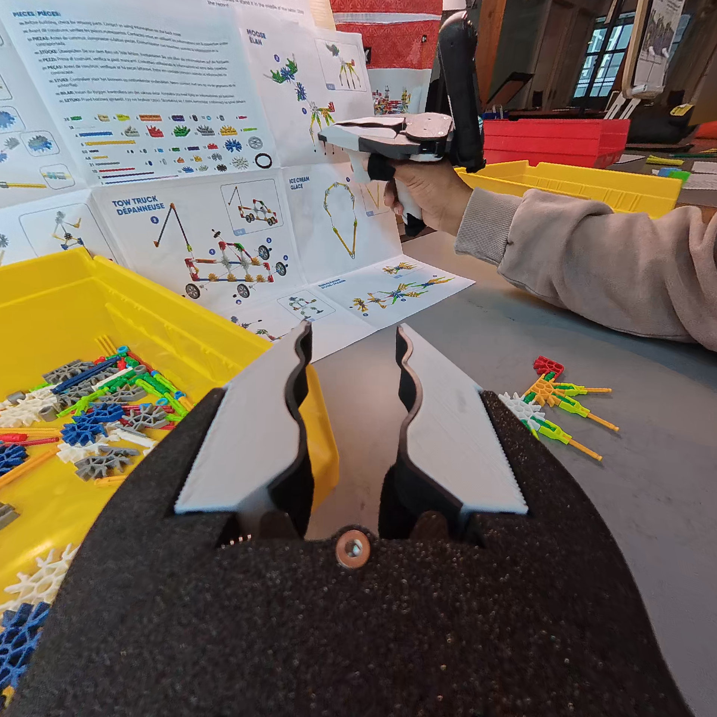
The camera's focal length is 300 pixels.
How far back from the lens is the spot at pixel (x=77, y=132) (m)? Looks like 0.256m.
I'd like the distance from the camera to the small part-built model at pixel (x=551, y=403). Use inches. 9.7in from the camera.
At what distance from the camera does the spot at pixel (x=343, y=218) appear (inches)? The spot at pixel (x=343, y=218) sits about 17.2in away.
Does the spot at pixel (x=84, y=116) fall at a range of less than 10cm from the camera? no
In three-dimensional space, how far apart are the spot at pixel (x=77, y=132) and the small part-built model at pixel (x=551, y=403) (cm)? 45.9cm
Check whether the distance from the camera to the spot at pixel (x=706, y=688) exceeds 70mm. yes
